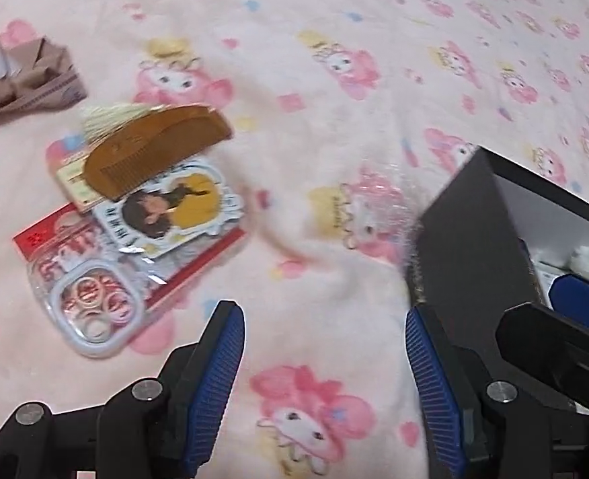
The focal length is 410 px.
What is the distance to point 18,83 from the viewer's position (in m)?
0.236

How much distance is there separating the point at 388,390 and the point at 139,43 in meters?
0.345

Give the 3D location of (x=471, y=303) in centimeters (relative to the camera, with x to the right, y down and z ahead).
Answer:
(11.6, 4.3, 25.2)

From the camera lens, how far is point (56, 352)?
0.666 ft

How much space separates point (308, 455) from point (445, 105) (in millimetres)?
409

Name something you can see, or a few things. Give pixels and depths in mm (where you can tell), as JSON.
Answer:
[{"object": "brown wooden comb", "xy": [156, 152], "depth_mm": 281}, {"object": "black box", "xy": [459, 239], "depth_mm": 282}, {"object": "crumpled clear plastic wrap", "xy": [378, 199]}, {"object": "cartoon-figure sticker pack", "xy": [169, 206], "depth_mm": 268}]

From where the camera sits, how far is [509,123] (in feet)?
1.651

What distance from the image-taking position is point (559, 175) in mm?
505

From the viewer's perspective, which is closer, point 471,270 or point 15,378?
point 15,378

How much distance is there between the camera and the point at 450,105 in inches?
18.08

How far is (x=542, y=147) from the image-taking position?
519 millimetres

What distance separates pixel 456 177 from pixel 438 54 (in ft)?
0.991

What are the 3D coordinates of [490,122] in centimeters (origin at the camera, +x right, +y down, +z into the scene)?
(25.6, -15.1, 48.2)

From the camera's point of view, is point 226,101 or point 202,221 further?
point 226,101

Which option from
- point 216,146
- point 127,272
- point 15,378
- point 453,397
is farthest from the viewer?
point 216,146

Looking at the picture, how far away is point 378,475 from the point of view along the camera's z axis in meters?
0.226

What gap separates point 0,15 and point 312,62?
0.317 meters

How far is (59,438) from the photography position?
67mm
